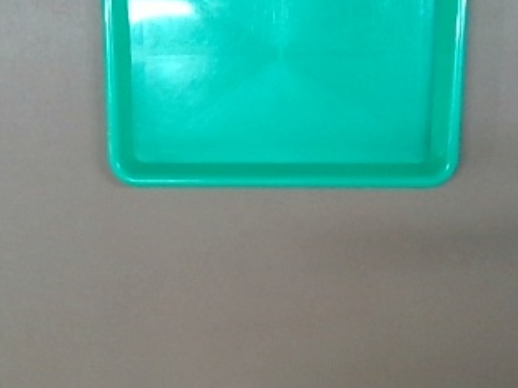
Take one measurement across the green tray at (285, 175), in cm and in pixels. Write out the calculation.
True size ≈ 33.9 cm
Edges: (104, 49), (465, 49)
Apparent size = 465 - 104 = 361 px
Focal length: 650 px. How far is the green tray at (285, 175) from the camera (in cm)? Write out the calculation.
Distance from the camera = focal length × true size / apparent size = 650 × 33.9 / 361 = 61.0 cm
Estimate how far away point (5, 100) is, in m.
0.645
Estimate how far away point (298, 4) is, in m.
0.617
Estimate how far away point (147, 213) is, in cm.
66.5
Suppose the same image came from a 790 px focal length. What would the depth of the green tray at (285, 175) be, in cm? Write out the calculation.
Distance from the camera = focal length × true size / apparent size = 790 × 33.9 / 361 = 74.2 cm
